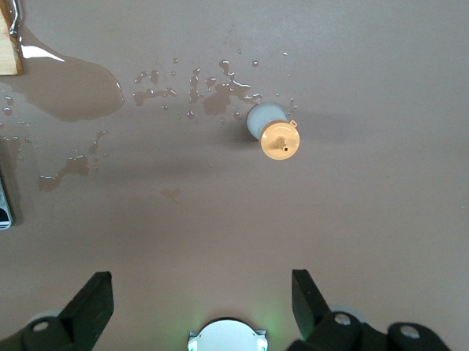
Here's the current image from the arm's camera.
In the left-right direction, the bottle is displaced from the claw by 7.6 centimetres right.
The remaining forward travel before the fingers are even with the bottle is 25.7 centimetres.
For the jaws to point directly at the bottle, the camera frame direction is up.
